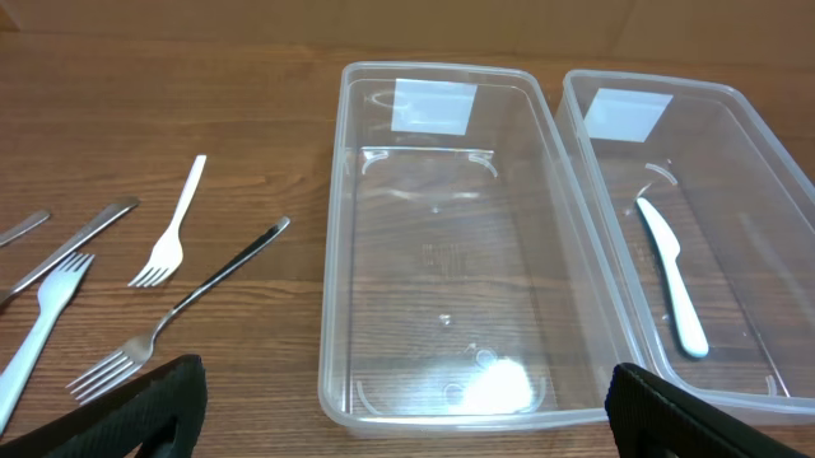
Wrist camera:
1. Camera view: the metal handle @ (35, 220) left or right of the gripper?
left
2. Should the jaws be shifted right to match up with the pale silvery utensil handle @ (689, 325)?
yes
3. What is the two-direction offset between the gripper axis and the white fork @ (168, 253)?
8.2 inches to the left and 4.1 inches down
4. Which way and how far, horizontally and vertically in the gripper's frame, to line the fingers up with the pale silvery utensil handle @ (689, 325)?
9.6 inches to the right and 6.2 inches down
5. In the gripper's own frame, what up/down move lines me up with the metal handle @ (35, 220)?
3.2 inches down
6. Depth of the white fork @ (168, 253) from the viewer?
14.0 inches
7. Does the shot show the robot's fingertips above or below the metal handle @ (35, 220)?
below
